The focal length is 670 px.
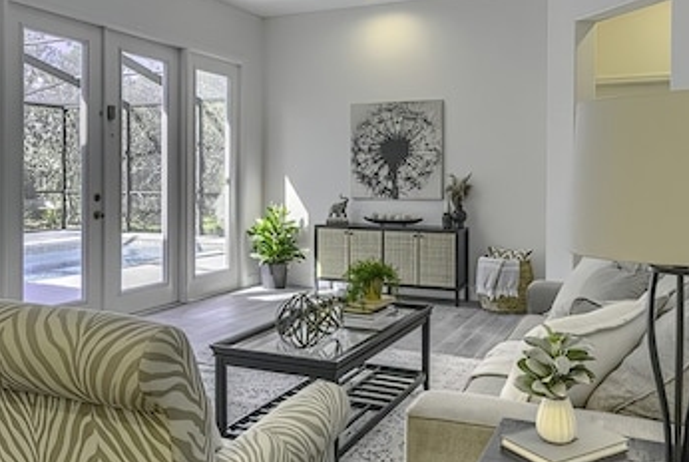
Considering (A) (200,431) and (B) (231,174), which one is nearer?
(A) (200,431)

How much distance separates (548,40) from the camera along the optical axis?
542cm

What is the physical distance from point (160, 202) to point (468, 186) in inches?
112

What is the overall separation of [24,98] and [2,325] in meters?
3.67

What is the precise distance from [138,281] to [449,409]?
14.4 ft

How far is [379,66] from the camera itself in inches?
262

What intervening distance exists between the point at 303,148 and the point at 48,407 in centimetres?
586

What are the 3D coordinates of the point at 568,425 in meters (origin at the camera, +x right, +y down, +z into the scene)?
(0.44, 0.38, 1.38)

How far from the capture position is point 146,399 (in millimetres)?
1147

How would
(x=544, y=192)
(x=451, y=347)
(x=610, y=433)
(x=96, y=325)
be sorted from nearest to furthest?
(x=96, y=325) → (x=610, y=433) → (x=451, y=347) → (x=544, y=192)

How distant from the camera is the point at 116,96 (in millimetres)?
5194

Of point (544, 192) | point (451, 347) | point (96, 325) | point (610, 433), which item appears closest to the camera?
point (96, 325)

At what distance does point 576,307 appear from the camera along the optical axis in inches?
103

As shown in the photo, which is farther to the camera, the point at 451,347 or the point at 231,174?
the point at 231,174

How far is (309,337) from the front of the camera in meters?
2.91

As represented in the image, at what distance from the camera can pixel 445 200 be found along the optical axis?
21.2 ft

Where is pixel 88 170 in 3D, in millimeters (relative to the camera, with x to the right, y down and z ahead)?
(-1937, -463, 4949)

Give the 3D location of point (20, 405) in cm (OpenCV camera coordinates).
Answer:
(-63, 34, 130)

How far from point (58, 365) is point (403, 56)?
5.83 metres

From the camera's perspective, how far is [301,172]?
7.04 meters

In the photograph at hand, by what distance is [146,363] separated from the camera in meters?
1.13

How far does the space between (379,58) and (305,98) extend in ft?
2.93
